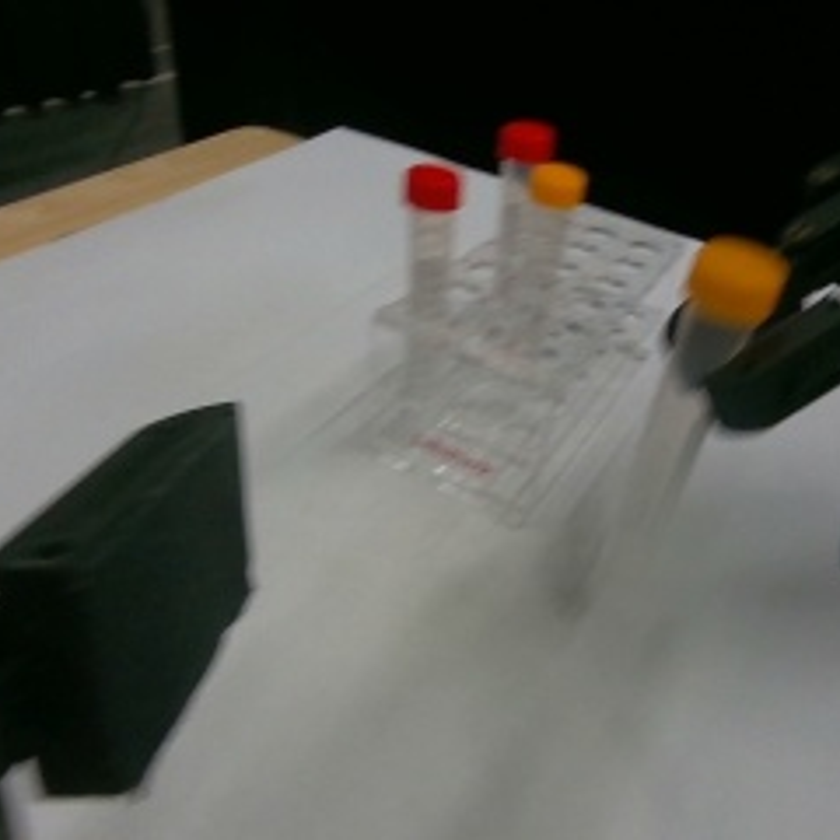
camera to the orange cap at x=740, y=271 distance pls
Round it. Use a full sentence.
Seen from the camera, the orange cap at x=740, y=271 lies at a depth of 17 centimetres.
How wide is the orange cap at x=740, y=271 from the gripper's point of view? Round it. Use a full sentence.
A grasp on the orange cap at x=740, y=271 requires a jaw opening of about 2 centimetres.
